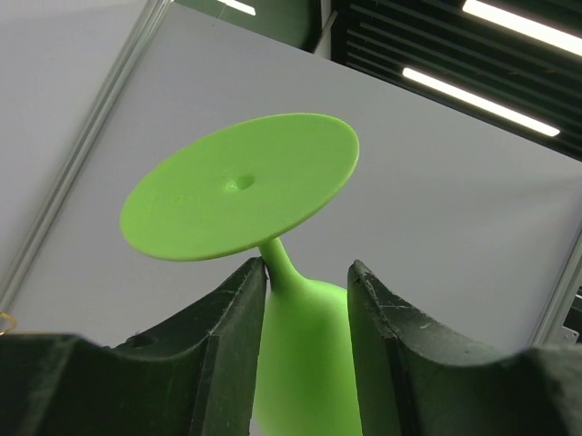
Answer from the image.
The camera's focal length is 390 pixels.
Seen from the camera, the stem at pixel (279, 267) lies at a depth of 14 cm.
From where the picture was taken, the spot at (165, 68) is about 90 cm away.
Between the spot at (195, 96) and the spot at (376, 391), the more distant from the lens is the spot at (195, 96).
From where the picture was taken, the spot at (552, 270) is about 76 cm away.
In camera coordinates, the spot at (320, 43) has a depth of 290 cm.
The distance of the spot at (376, 391) from the stem at pixel (279, 267) is about 7 cm.
